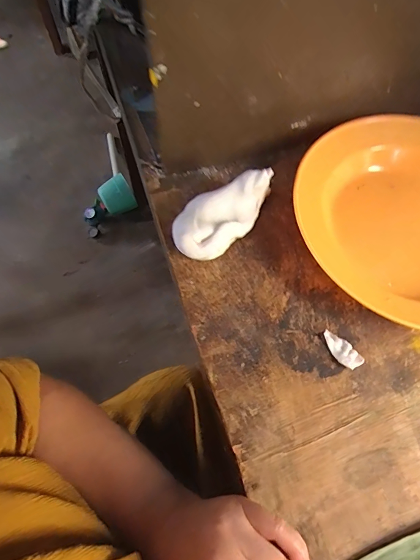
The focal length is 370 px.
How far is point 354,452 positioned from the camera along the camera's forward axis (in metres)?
0.262

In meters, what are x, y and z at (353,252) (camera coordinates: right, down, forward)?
(0.132, -0.025, 0.335)

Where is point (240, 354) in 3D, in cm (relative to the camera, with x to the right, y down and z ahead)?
(2.5, 5.9, 29.2)

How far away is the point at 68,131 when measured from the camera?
1375 millimetres

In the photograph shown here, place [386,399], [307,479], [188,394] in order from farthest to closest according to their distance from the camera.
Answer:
[188,394]
[386,399]
[307,479]

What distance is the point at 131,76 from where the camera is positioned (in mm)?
540

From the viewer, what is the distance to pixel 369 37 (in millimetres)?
302

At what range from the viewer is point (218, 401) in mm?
275

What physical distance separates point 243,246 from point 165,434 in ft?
1.082

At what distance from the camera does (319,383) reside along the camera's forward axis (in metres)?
0.284

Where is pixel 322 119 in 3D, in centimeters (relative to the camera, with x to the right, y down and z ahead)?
(11.4, -16.2, 36.9)

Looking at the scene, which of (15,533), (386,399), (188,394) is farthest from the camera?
(188,394)

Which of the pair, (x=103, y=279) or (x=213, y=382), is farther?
(x=103, y=279)

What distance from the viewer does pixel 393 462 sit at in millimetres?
261

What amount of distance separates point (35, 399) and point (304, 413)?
0.718ft

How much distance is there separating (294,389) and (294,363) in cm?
2.0

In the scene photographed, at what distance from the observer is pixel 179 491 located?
282 mm

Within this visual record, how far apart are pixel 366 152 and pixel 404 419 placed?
0.785ft

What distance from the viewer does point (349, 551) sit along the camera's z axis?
0.776 ft

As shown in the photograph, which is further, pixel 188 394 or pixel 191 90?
pixel 188 394

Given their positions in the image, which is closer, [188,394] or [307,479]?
[307,479]

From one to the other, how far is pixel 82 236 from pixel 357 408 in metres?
1.096

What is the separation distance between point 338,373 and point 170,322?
79.8 centimetres
